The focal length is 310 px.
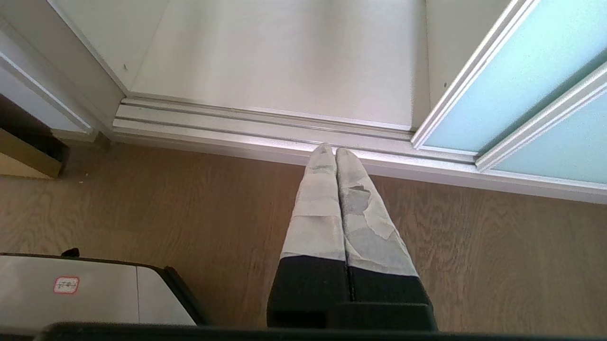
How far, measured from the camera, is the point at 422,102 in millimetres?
774

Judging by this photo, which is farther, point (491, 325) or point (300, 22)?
point (300, 22)

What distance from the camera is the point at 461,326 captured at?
0.664 metres

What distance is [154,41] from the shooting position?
0.812m

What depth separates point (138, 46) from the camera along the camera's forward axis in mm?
758

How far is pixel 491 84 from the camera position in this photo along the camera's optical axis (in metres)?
0.491

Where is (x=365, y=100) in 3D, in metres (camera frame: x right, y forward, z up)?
(0.152, 0.774, 0.176)

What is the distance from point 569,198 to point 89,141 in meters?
1.223

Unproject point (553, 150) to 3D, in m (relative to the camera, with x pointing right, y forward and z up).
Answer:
(0.491, 0.596, 0.037)

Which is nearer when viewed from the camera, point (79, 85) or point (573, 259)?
point (79, 85)

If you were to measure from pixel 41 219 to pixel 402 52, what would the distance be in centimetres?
99.3

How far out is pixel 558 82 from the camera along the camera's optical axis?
46.9 cm

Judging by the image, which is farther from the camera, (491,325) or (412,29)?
(412,29)

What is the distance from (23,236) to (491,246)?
1.093m

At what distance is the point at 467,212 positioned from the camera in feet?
2.493

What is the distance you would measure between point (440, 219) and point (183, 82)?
73.3cm

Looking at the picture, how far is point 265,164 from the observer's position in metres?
0.780

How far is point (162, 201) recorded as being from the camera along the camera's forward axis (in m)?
0.731

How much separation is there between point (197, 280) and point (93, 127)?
436 mm

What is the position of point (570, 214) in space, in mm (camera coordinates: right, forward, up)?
(683, 775, -116)

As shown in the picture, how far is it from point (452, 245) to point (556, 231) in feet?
0.926
